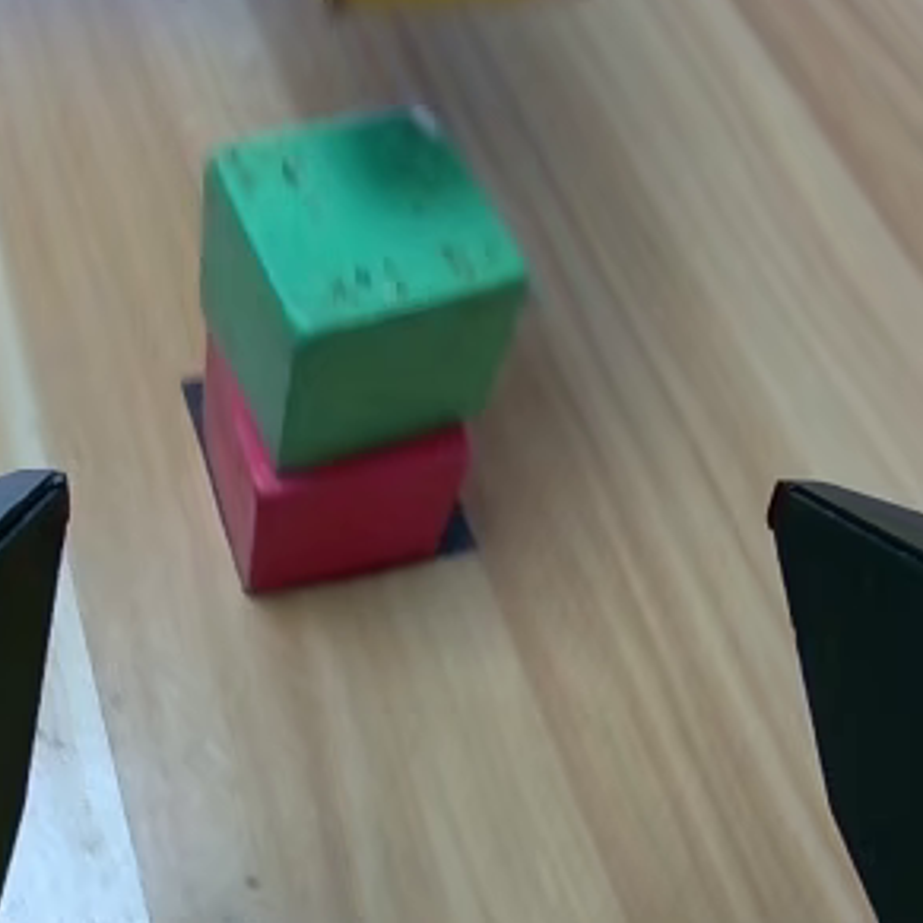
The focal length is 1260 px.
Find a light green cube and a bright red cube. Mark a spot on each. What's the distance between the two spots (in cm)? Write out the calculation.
Light green cube: pixel (360, 290), depth ~ 18.9 cm
Bright red cube: pixel (340, 512), depth ~ 22.8 cm
Gap across the image ~ 3.5 cm
Depth gap = 22.8 - 18.9 = 3.9 cm
Straight-line distance = sqrt(gap across the image**2 + depth gap**2) = sqrt(3.5**2 + 3.9**2) = 5.2 cm
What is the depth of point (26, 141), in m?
0.307
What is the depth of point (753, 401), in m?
0.287
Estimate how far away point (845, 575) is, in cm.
11.6
